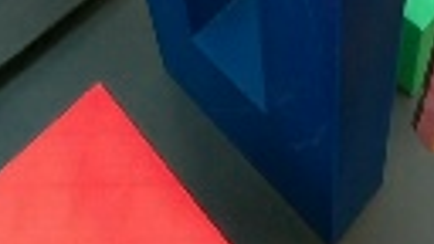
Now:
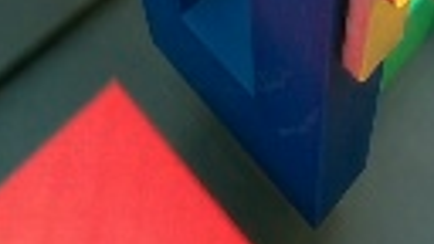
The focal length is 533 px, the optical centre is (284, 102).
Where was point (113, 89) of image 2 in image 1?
[97, 90]
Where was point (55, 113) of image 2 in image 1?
[44, 122]
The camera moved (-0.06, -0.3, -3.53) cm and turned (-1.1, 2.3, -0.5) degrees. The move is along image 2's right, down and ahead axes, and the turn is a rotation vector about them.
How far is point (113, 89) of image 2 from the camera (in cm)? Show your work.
Match in image 1: (97, 90)
Lens distortion: small
Corrected for the turn = (97, 90) rotated by (1.1, -2.3, 0.5) degrees = (73, 78)
Parallax in x = 73 - 113 = -40 px
Pixels from centre = 73 - 284 = -211 px
Depth = (focal length · move right - pixels from centre · move ahead) / parallax = (533 · (-0.06) - (-211) · (-3.53)) / (-40) = (-31.98 - 744.83) / (-40) = -776.81 / (-40) = 19.4 cm
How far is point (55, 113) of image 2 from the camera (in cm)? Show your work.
Match in image 1: (44, 122)
Lens distortion: small, but non-square pixels can throw off triangulation
Estimated depth ≈ 25.8 cm
